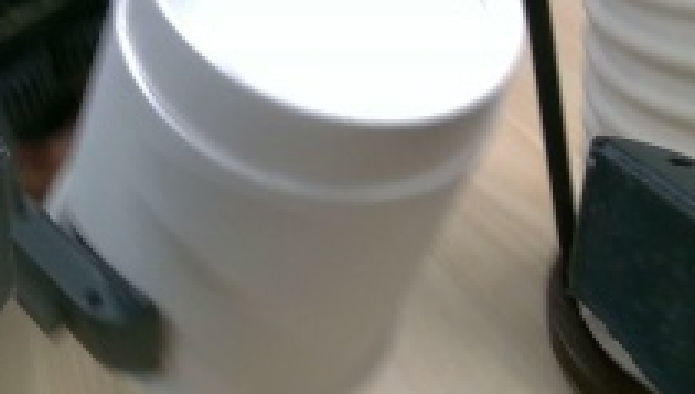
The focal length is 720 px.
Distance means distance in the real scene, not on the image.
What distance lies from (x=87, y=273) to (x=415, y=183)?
2.47 inches

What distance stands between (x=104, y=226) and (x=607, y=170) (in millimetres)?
86

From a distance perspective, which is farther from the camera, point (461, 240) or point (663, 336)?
point (461, 240)

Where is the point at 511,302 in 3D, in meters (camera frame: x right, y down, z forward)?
(0.055, 0.036, 0.265)

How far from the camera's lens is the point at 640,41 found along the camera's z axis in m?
0.16

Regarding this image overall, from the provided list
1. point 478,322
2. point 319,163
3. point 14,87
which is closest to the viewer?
point 319,163

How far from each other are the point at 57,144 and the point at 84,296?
7.8cm

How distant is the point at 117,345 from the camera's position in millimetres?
131

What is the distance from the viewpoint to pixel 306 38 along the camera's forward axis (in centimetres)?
11.3

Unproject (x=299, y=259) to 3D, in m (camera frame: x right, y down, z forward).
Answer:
(-0.009, 0.011, 0.125)

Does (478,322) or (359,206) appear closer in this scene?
(359,206)

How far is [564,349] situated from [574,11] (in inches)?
9.87

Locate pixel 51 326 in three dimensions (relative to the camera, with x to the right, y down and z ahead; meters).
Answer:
(-0.059, 0.026, 0.138)

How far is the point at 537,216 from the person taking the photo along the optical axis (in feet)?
0.97

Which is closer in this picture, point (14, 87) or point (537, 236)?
point (14, 87)

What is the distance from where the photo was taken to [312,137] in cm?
10.5

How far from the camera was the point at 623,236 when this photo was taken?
0.302ft

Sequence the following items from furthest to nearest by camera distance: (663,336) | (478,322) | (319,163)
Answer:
(478,322) > (319,163) > (663,336)

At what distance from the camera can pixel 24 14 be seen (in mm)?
177

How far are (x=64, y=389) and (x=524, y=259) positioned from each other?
0.17 metres

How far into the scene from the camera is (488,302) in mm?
266

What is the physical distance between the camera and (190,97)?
0.347 ft
